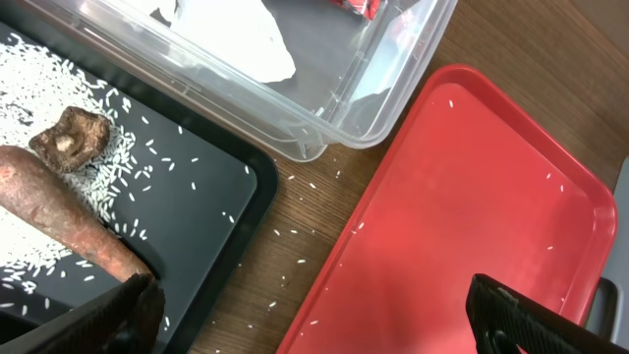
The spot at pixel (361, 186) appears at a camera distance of 0.289m.
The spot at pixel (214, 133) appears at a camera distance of 0.241m.
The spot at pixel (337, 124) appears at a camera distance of 0.268m.
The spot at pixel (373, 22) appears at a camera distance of 0.286m.
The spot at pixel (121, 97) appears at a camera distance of 0.231m.
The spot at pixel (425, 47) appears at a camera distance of 0.189m.
